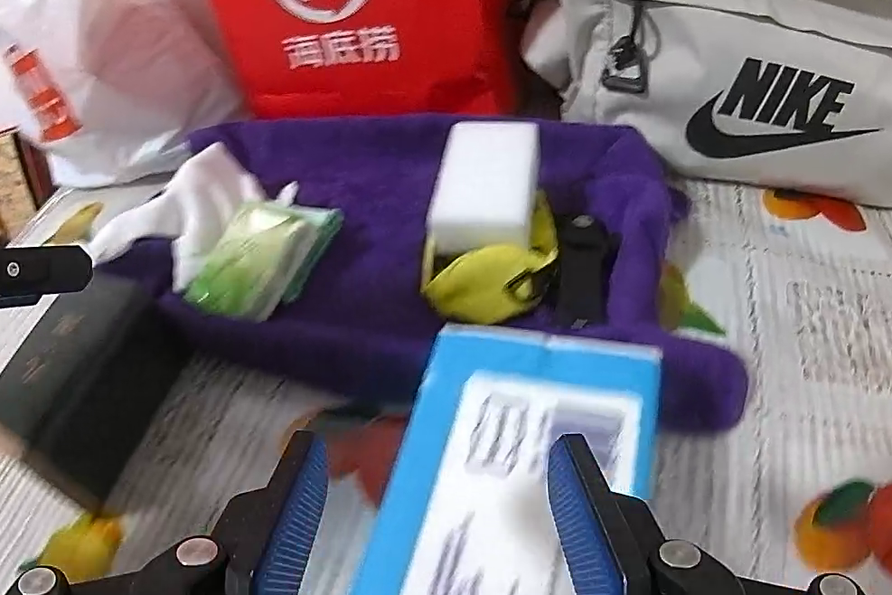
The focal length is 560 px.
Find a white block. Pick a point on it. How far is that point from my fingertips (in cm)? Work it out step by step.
Where the fingertips would meet: at (443, 457), depth ~ 12.9 cm
White block: at (483, 193), depth ~ 28.3 cm
Forward = object depth - fingertip depth = 28.3 - 12.9 = 15.4 cm
Right of the fingertips ~ 2.2 cm
Down from the fingertips ~ -9.3 cm
Straight-line distance = sqrt(forward**2 + right**2 + down**2) = sqrt(15.4**2 + 2.2**2 + (-9.3)**2) = 18.1 cm
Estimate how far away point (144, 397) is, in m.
0.275
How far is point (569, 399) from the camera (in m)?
0.191
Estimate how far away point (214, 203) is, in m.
0.339
